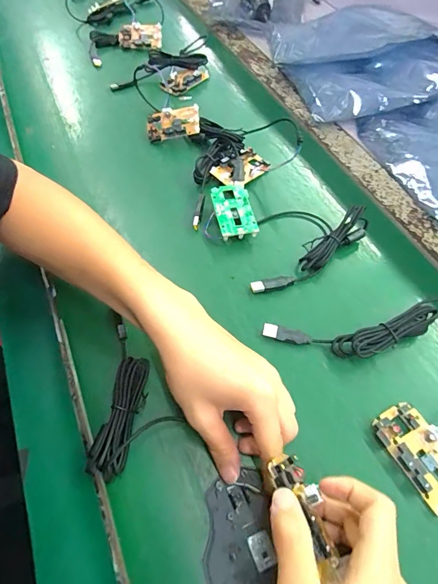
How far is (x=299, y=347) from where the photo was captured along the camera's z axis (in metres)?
0.366

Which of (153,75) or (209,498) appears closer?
(209,498)

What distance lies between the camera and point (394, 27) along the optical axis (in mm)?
606

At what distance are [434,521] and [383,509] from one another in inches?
3.86

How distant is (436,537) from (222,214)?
0.357 meters

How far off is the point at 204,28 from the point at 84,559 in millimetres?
897

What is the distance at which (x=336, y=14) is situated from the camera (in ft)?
2.109

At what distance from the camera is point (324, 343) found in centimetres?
36.5

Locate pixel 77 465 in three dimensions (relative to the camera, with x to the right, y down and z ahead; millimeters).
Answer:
(-116, 142, 305)

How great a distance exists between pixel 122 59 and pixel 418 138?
547 millimetres

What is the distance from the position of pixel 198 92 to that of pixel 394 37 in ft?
1.092

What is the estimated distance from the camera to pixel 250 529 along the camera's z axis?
28.2 centimetres

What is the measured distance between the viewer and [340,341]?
1.192 feet

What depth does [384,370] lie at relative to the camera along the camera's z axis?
1.167 feet

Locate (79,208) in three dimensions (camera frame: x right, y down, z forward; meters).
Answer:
(-0.132, -0.080, 0.342)

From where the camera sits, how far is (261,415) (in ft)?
0.875

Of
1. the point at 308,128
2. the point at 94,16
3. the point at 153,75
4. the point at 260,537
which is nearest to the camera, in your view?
the point at 260,537

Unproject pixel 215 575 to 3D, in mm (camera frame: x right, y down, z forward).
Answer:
(-3, 203, 271)

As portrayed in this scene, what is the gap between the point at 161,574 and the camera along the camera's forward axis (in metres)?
0.273

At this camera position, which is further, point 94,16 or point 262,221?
point 94,16

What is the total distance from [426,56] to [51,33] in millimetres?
705

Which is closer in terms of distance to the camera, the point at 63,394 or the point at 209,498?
the point at 209,498

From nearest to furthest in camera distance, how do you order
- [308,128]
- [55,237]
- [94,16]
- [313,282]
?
[55,237] < [313,282] < [308,128] < [94,16]
